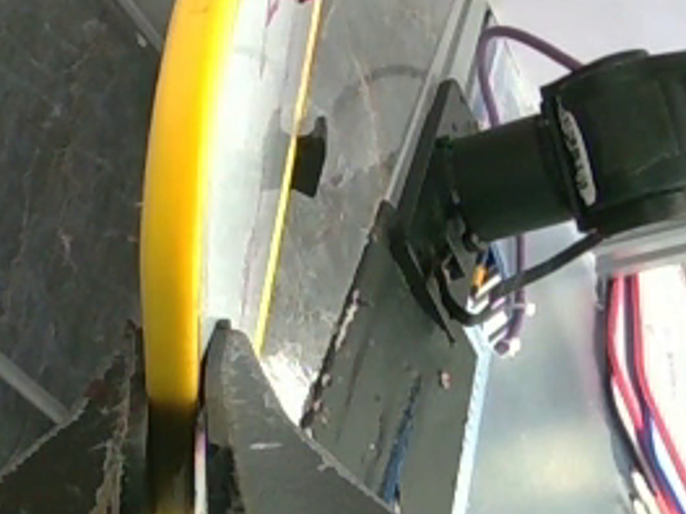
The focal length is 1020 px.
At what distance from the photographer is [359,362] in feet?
1.47

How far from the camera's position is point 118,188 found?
0.32m

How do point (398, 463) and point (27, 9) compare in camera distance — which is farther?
point (398, 463)

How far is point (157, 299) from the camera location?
0.10 m

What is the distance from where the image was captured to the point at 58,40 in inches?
12.10

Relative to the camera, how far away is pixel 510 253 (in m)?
0.71

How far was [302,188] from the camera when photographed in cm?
39.1

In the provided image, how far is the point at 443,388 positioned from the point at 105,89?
0.865ft

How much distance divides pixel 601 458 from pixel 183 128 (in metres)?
0.75

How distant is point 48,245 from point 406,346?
9.86 inches

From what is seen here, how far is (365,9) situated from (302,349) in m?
0.25

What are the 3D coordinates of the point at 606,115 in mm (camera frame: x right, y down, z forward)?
(127, -70, 520)

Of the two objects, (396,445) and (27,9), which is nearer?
(27,9)

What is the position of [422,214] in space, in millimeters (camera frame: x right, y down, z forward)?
(39, -23, 541)

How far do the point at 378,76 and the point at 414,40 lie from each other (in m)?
0.09

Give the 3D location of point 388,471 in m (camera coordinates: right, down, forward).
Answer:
(0.018, 0.090, 0.441)

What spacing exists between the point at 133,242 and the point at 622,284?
71.8 centimetres

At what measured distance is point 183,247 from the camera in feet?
0.33

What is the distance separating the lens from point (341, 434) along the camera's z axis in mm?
414

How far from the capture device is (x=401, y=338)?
498 millimetres
